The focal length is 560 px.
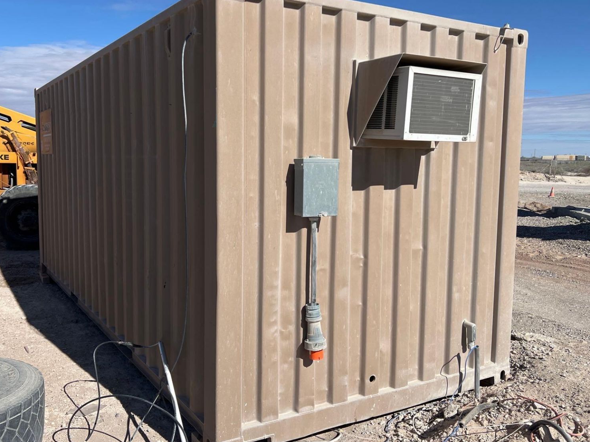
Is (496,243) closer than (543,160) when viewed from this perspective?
Yes

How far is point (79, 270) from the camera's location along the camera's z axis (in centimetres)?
624

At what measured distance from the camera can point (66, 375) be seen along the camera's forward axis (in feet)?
15.5

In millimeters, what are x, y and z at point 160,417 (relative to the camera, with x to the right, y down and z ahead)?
(-954, 1386, 3931)

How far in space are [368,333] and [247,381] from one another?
0.93 meters

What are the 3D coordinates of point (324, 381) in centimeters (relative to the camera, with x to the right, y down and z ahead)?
(19, 106, 369)

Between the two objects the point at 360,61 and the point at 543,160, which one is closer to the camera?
the point at 360,61

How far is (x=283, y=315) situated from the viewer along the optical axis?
3.46m

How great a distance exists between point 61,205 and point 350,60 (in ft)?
15.5

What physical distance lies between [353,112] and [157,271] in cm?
181

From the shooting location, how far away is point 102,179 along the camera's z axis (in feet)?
17.2

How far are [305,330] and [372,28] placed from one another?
1.97 meters

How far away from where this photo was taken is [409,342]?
4.05 meters

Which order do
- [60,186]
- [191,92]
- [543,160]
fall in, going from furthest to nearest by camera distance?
[543,160]
[60,186]
[191,92]

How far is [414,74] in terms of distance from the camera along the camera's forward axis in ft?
10.9

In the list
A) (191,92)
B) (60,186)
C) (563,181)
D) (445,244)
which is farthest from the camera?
(563,181)

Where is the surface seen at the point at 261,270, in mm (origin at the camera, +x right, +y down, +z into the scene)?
(-201, 293, 3330)

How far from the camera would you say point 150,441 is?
3596mm

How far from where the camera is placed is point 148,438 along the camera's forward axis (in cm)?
363

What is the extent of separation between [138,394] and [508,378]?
2.98 metres

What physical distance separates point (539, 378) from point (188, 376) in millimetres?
2817

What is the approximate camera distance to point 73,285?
6.57 meters

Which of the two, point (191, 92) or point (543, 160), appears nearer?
point (191, 92)
